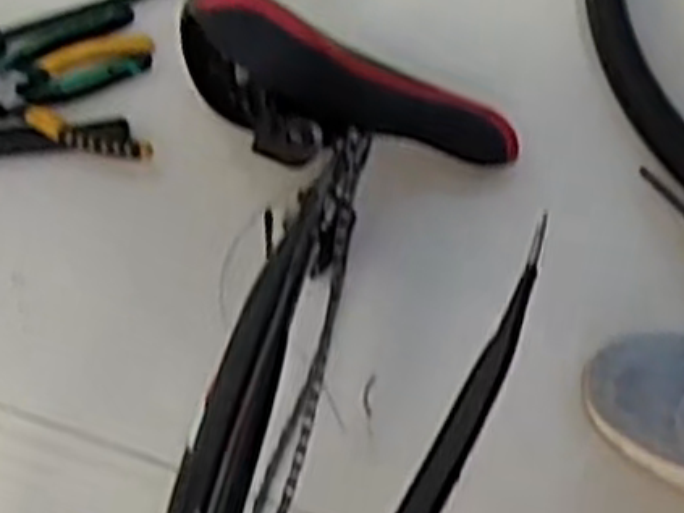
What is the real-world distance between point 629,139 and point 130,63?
0.384m

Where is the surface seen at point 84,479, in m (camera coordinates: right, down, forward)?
(-0.178, 0.155, 0.769)

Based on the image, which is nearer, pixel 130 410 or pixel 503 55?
pixel 130 410

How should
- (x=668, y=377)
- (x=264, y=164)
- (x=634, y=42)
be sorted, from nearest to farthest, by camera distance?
(x=668, y=377)
(x=264, y=164)
(x=634, y=42)

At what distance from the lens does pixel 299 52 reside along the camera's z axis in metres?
0.727

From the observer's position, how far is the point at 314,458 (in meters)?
0.741

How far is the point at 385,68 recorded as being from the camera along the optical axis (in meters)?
0.773

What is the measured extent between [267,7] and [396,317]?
0.239 m

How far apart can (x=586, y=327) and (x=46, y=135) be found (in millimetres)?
417

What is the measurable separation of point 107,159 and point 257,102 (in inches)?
5.55

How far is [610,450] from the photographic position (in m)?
0.747

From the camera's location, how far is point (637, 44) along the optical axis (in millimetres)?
879

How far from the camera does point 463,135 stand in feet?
2.634

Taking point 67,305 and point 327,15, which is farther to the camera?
point 327,15

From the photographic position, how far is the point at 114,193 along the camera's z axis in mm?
817

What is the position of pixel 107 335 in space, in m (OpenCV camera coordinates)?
(-0.166, 0.057, 0.794)

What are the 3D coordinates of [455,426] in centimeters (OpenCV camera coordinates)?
(5.5, 8.3, 52.8)

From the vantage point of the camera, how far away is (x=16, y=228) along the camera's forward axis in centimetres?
81.6

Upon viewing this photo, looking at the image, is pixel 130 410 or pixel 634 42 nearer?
pixel 130 410

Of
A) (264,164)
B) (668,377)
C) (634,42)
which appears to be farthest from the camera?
(634,42)

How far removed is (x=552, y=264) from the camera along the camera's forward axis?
79.6cm

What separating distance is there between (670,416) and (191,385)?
32.9 centimetres

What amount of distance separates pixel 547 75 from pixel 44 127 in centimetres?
38.3
